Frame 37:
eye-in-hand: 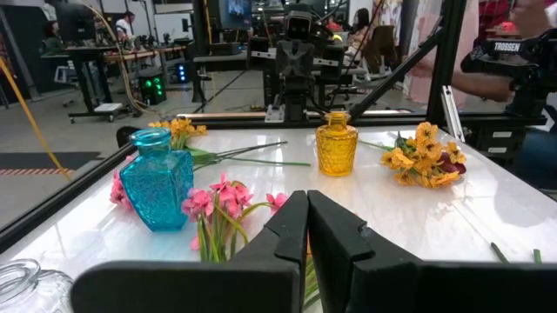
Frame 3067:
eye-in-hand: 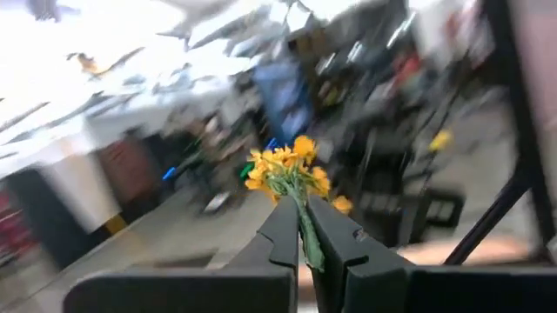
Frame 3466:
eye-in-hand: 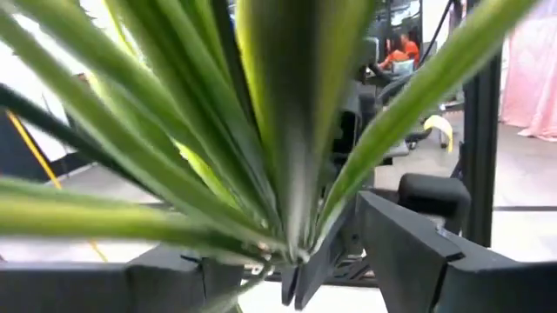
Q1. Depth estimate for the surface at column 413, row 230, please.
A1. 0.072 metres

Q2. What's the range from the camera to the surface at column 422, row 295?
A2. 0.067 metres

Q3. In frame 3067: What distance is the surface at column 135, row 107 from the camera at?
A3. 4.646 metres

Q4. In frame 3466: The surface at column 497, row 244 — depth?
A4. 1.808 metres

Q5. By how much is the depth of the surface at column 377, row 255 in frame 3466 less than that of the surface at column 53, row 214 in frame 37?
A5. 0.316 metres

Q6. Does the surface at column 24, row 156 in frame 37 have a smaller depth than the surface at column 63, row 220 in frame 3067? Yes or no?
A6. yes

